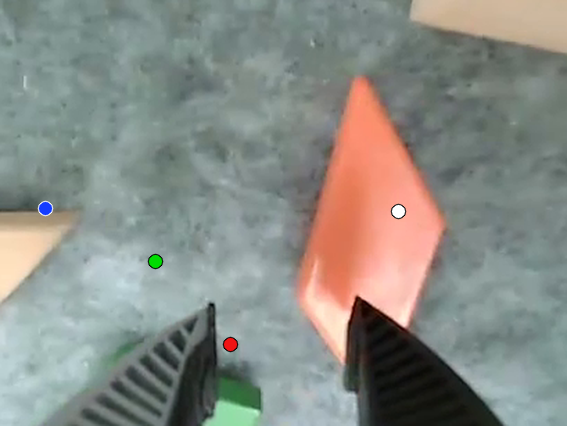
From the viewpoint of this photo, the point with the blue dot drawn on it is 12.2 cm away.
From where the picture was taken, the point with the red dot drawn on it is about 14.1 cm away.
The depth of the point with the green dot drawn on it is 12.9 cm.
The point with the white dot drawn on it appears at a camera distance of 12.1 cm.
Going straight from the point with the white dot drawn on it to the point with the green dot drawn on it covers 5.0 cm.
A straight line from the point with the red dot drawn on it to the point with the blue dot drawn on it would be 5.0 cm long.
